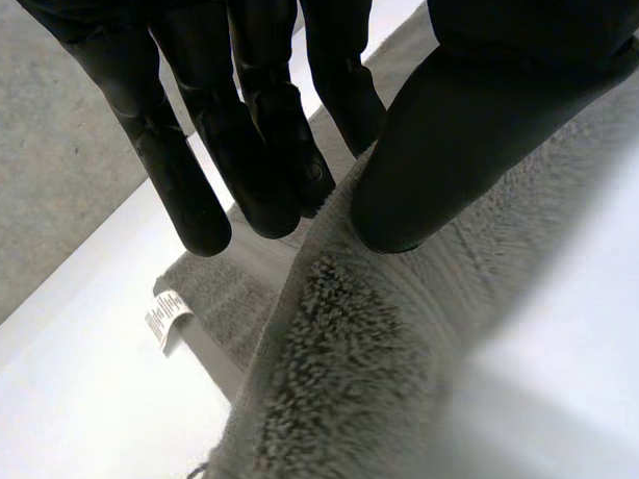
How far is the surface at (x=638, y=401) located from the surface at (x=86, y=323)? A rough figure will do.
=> about 50 cm
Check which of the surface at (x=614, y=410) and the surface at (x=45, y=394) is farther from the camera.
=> the surface at (x=45, y=394)
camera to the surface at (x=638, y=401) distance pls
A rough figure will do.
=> about 18 cm
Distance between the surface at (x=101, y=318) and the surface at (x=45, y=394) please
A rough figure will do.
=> about 9 cm
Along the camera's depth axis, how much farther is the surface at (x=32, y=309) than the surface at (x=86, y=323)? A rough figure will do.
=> about 11 cm
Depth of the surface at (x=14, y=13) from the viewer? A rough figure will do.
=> about 53 cm
